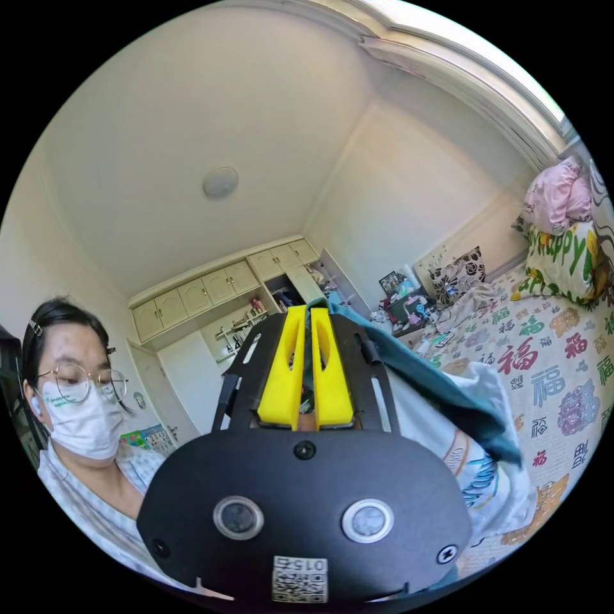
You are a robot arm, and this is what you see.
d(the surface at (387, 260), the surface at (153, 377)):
13.6 feet
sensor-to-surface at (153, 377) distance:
6.8 feet
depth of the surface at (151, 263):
6.8 feet
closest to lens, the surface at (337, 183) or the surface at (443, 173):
the surface at (443, 173)
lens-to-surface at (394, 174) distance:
6.1 feet
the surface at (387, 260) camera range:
8.5 feet
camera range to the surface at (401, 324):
7.7 feet
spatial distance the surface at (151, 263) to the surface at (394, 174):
12.1 feet
